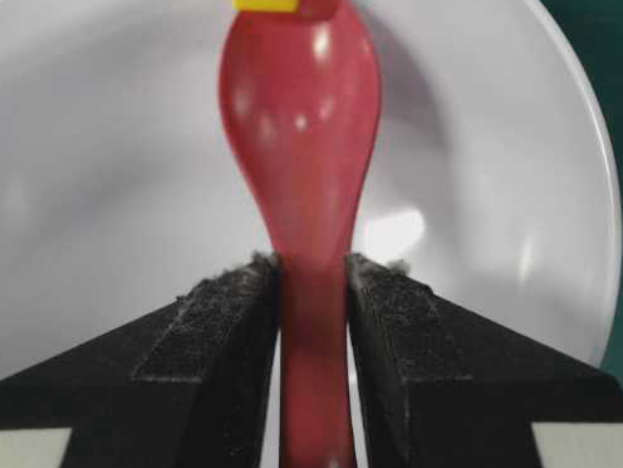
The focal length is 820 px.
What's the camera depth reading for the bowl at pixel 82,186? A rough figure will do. That's 21 cm.
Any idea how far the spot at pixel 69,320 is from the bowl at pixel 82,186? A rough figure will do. About 3 cm, straight-line.
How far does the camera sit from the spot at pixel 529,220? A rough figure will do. Around 18 cm.
